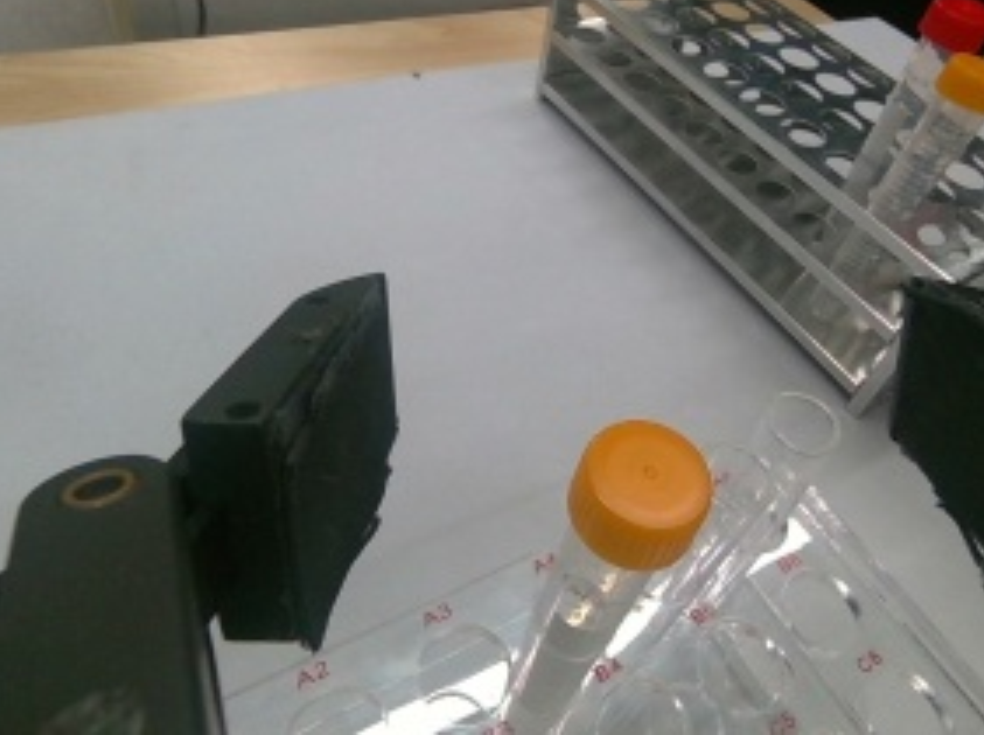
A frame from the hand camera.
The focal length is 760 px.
Input: To land on the orange cap at (642, 481), should the red cap at (957, 26) move up or down on screen?
Output: down
Input: Would a person carrying the orange cap at (642, 481) over to the red cap at (957, 26) have to move it toward the right or the left side of the photo?
Output: right
Input: Depth from the camera, the orange cap at (642, 481) as reference: is the red cap at (957, 26) closer or farther?
Output: farther
Input: Is the orange cap at (642, 481) thinner than 3 centimetres in width? Write 1 for yes and 0 for no.
Output: 1
